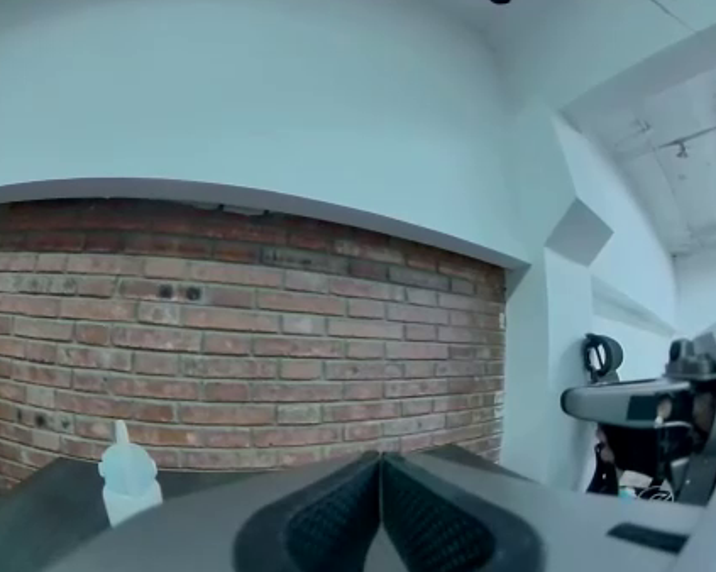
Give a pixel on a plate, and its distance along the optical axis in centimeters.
not found
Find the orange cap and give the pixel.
not in view
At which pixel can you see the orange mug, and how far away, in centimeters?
not found
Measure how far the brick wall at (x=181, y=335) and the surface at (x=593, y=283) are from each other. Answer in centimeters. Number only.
177.1
